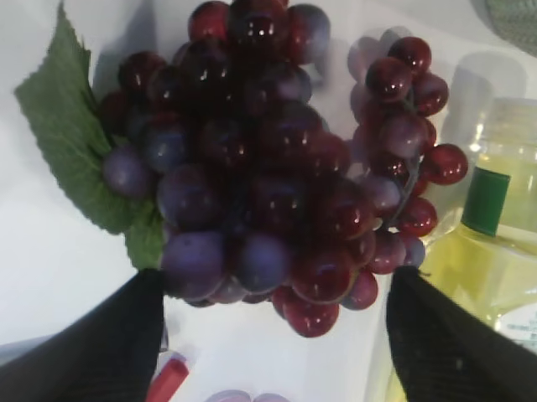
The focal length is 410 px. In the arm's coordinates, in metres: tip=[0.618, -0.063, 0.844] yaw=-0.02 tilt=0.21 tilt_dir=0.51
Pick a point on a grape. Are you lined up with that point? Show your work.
Grape: pixel (193, 255)
Where the gripper would land: (276, 295)
Gap right in the image ≈ -0.023 m
Gap up in the image ≈ 0.017 m
Image right, in the arm's axes = (cos(yaw), sin(yaw)) = (cos(-0.02), sin(-0.02)) = (1.000, -0.020)
Image up, in the arm's axes = (-sin(yaw), cos(yaw)) = (0.020, 1.000)
Move = gap right × image right + gap up × image up = -0.023 × (1.000, -0.020) + 0.017 × (0.020, 1.000) = (-0.023, 0.017) m
Target = tip + move = (0.618, -0.063) + (-0.023, 0.017) = (0.595, -0.046) m
Distance to move = √((-0.023)² + 0.017²) = 0.029 m
Lined up (within 0.02 m)? 0.029 ≥ 0.02, so no
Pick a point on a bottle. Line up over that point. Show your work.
Bottle: pixel (482, 264)
Where the gripper would land: (276, 295)
Gap right in the image ≈ 0.096 m
Gap up in the image ≈ -0.014 m (measured parallel to the ground, though from here the point appears above the landing spot)
Image right, in the arm's axes = (cos(yaw), sin(yaw)) = (cos(-0.02), sin(-0.02)) = (1.000, -0.020)
Image up, in the arm's axes = (-sin(yaw), cos(yaw)) = (0.020, 1.000)
Move = gap right × image right + gap up × image up = 0.096 × (1.000, -0.020) + (-0.014) × (0.020, 1.000) = (0.096, -0.016) m
Target = tip + move = (0.618, -0.063) + (0.096, -0.016) = (0.714, -0.079) m
Distance to move = √(0.096² + (-0.016)²) = 0.097 m
Lined up before the move (within 0.02 m)? 0.097 ≥ 0.02, so no
